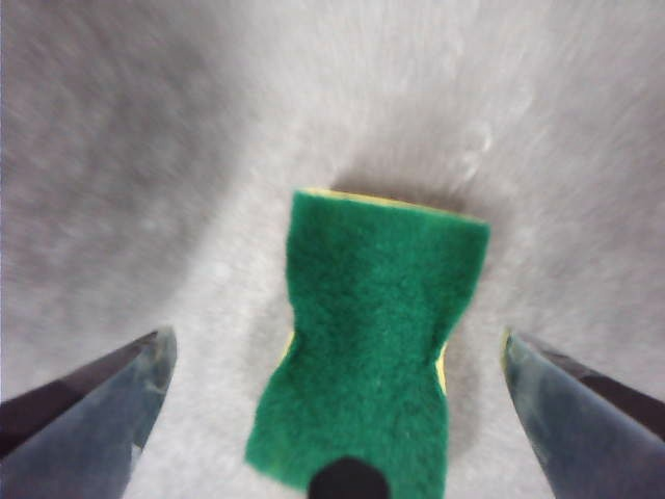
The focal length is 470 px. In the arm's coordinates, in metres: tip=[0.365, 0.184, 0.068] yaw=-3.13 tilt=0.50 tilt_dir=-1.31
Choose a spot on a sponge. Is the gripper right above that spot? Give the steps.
Sponge: pixel (381, 270)
Where the gripper would land: (348, 333)
Error right in the image ≈ 0.011 m
Error up in the image ≈ 0.021 m
Image right, in the arm's axes = (cos(yaw), sin(yaw)) = (cos(-3.13), sin(-3.13)) = (-1.000, -0.012)
Image up, in the arm's axes = (-sin(yaw), cos(yaw)) = (0.012, -1.000)
Move = error right × image right + error up × image up = 0.011 × (-1.000, -0.012) + 0.021 × (0.012, -1.000) = (-0.011, -0.021) m
Goal = tip + move = (0.365, 0.184) + (-0.011, -0.021) = (0.354, 0.163) m
Distance to move = √((-0.011)² + (-0.021)²) = 0.024 m
Lined up (within 0.02 m)? 0.024 ≥ 0.02, so no
